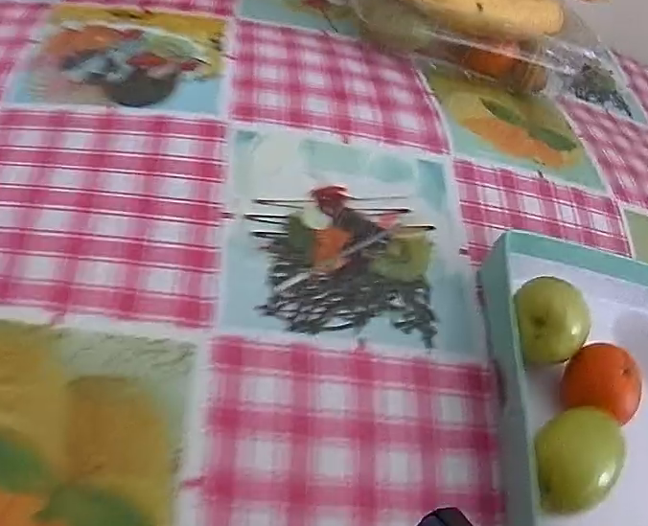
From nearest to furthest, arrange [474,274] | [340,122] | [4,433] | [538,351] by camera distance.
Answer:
1. [4,433]
2. [538,351]
3. [474,274]
4. [340,122]

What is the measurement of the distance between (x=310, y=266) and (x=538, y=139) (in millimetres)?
203

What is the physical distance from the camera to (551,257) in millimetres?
278

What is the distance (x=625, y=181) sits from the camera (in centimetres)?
36.8

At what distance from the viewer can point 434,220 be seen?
0.298 metres

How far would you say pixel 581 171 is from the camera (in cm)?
35.7

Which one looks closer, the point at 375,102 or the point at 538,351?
the point at 538,351

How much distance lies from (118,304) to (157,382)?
0.038 meters

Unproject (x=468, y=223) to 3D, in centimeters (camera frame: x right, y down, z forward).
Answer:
(7.6, -2.1, 30.3)

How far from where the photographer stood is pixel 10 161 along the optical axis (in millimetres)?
254

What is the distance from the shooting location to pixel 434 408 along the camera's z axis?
0.765 ft

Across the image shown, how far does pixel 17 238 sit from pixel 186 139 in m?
0.099

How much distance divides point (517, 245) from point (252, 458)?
0.517 ft

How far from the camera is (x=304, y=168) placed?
0.293m

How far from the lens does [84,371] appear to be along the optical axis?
0.202 m

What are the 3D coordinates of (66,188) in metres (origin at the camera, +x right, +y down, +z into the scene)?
(-0.117, -0.037, 0.252)

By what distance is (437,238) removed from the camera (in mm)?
292

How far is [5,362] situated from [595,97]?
18.80 inches

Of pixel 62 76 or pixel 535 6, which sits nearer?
pixel 62 76

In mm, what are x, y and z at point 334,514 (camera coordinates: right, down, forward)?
(7, 88, 196)

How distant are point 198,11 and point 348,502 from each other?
327 mm

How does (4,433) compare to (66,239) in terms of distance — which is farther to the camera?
(66,239)

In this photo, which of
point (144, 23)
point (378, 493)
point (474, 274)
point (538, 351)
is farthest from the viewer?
point (144, 23)
